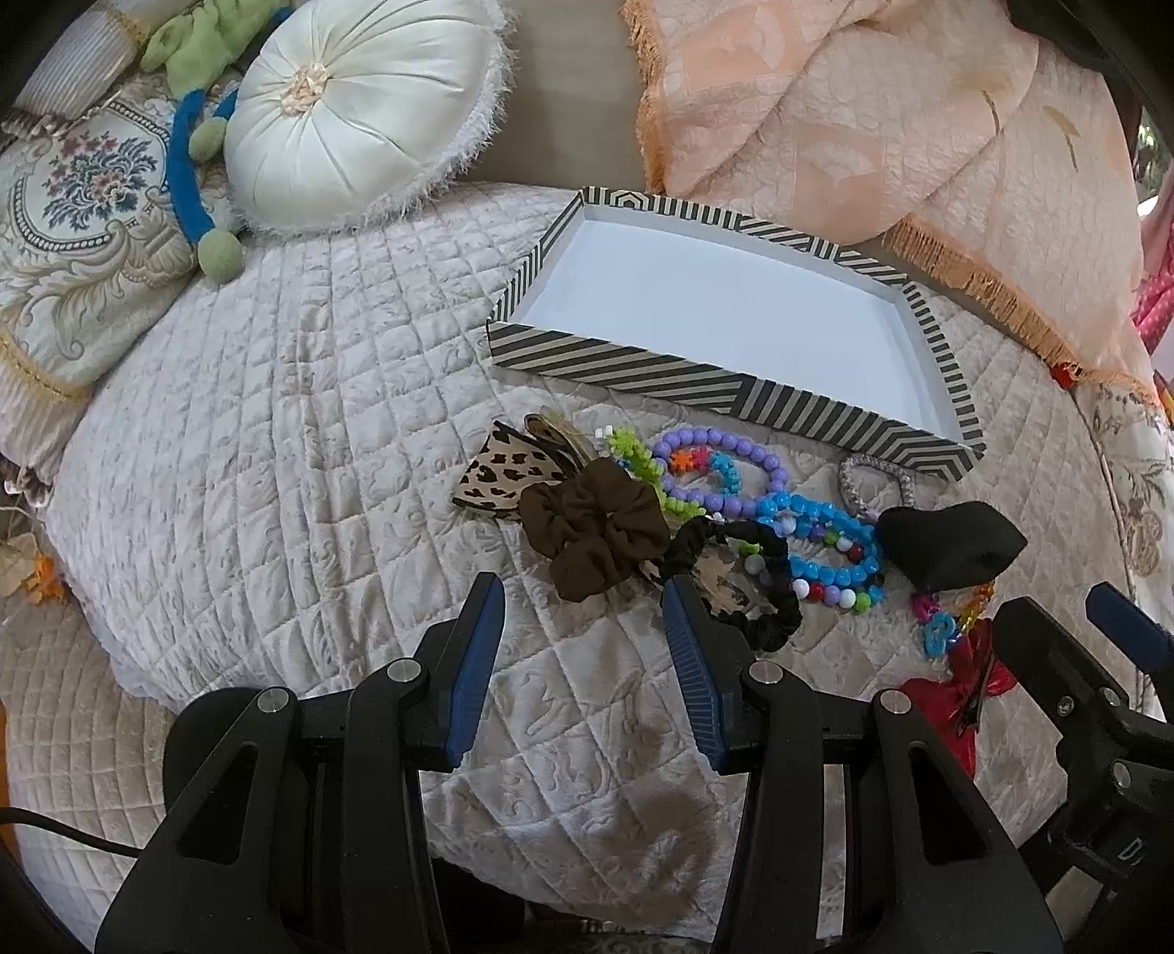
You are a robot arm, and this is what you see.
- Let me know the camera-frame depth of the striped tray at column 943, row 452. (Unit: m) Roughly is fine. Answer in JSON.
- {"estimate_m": 0.22}
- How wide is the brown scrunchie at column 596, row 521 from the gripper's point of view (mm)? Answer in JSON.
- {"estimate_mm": 51}
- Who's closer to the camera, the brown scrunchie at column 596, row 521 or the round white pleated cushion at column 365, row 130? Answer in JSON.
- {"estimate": "brown scrunchie"}
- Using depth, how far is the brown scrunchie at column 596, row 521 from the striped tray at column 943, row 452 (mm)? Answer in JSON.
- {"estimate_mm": 234}
